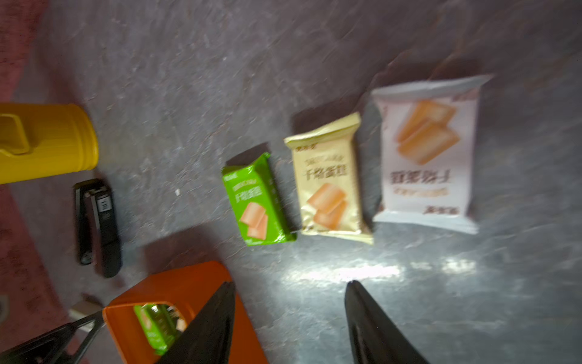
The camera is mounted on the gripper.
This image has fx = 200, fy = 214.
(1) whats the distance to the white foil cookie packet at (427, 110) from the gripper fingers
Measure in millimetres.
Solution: 114
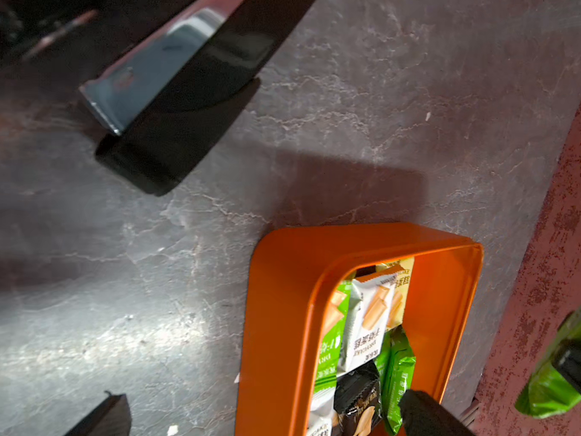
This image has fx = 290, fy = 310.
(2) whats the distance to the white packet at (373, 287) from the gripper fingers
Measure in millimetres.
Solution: 124
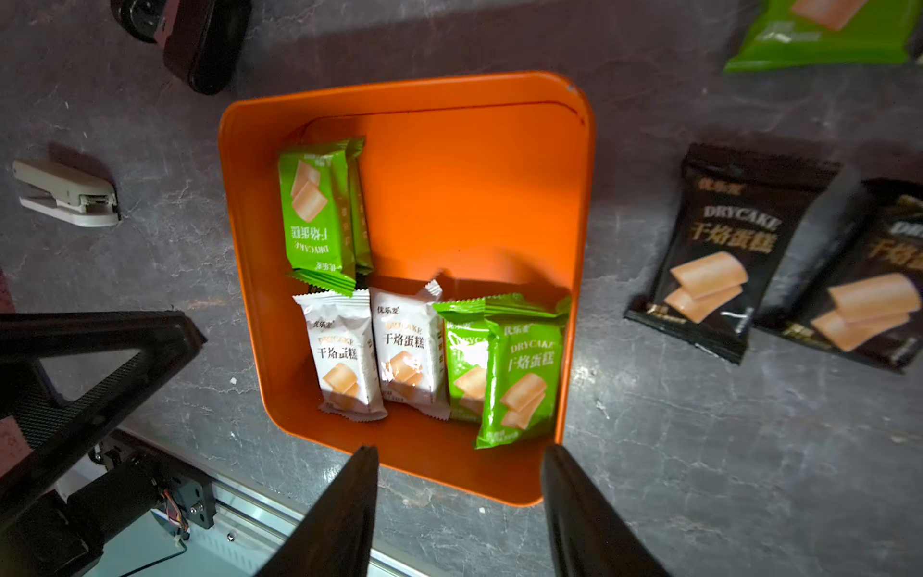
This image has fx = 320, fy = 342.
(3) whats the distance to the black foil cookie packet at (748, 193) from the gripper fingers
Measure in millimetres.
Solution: 157
